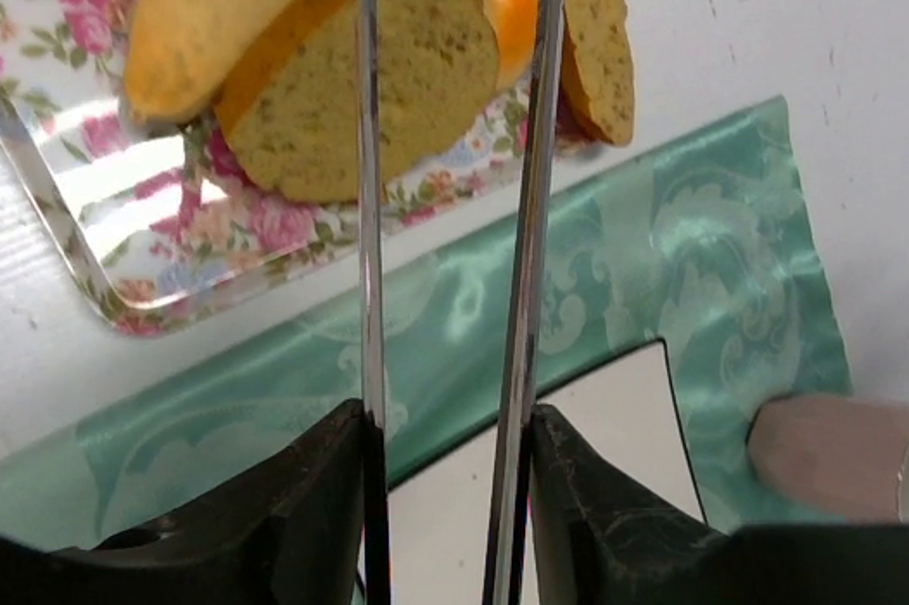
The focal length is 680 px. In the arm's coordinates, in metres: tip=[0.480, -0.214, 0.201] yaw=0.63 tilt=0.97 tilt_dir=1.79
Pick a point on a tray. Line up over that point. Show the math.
Tray: pixel (97, 225)
Where the gripper would land: (264, 369)
Error right in the picture ≈ -0.066 m
Error up in the picture ≈ 0.061 m
Picture right, in the arm's axes = (cos(yaw), sin(yaw)) = (cos(0.63), sin(0.63)) = (0.808, 0.589)
Picture up, in the arm's axes = (-sin(yaw), cos(yaw)) = (-0.589, 0.808)
Move = error right × picture right + error up × picture up = -0.066 × (0.808, 0.589) + 0.061 × (-0.589, 0.808) = (-0.089, 0.010) m
New position = tip + move = (0.480, -0.214) + (-0.089, 0.010) = (0.391, -0.204) m
Length of the move = √((-0.089)² + 0.010²) = 0.090 m
Lined up before the move (within 0.02 m)? 0.090 ≥ 0.02, so no
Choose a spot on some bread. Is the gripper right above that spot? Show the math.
Bread: pixel (598, 33)
Where the gripper would land: (264, 369)
Error right in the picture ≈ 0.159 m
Error up in the picture ≈ 0.170 m
Picture right, in the arm's axes = (cos(yaw), sin(yaw)) = (cos(0.63), sin(0.63)) = (0.808, 0.589)
Picture up, in the arm's axes = (-sin(yaw), cos(yaw)) = (-0.589, 0.808)
Move = error right × picture right + error up × picture up = 0.159 × (0.808, 0.589) + 0.170 × (-0.589, 0.808) = (0.028, 0.231) m
New position = tip + move = (0.480, -0.214) + (0.028, 0.231) = (0.508, 0.017) m
Length of the move = √(0.028² + 0.231²) = 0.233 m
Lined up (within 0.02 m)? 0.233 ≥ 0.02, so no
